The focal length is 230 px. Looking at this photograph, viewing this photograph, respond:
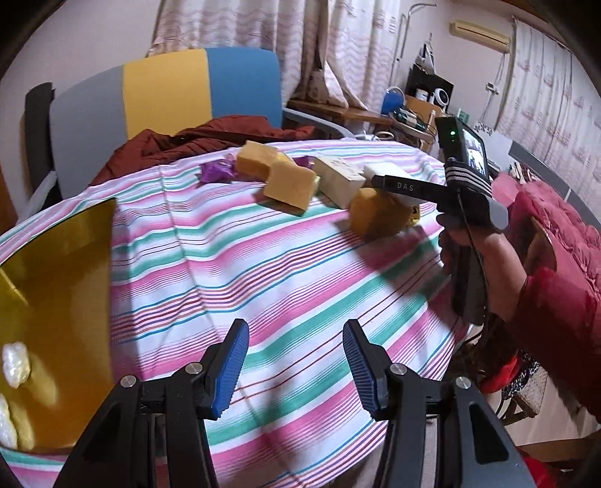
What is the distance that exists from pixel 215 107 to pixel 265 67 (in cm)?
33.5

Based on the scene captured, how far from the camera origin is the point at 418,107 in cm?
164.0

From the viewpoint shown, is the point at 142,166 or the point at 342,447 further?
the point at 142,166

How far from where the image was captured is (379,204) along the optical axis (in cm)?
25.2

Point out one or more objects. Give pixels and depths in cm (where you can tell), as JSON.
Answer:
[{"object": "purple wrapper", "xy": [216, 170], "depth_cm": 33.0}, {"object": "dark red jacket", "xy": [195, 139], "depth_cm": 52.8}, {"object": "orange-tan sponge", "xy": [375, 214], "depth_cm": 25.4}, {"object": "gold tray", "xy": [56, 281]}]

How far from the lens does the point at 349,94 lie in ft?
3.780

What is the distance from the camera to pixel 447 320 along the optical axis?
0.202m

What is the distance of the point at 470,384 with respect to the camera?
0.058 m

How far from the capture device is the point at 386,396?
6.5 cm

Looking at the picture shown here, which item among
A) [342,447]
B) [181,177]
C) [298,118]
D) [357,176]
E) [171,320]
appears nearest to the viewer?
[342,447]

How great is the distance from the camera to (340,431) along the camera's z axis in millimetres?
131

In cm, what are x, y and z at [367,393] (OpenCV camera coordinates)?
(2.7, 4.8, 7.3)

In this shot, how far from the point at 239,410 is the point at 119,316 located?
113 mm

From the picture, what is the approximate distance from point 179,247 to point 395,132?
1.989 m

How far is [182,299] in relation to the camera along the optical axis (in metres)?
0.189

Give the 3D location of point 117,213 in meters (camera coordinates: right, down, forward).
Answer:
(-0.204, -0.056, 0.204)

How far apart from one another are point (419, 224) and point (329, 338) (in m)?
0.251

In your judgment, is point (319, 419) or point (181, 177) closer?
point (319, 419)
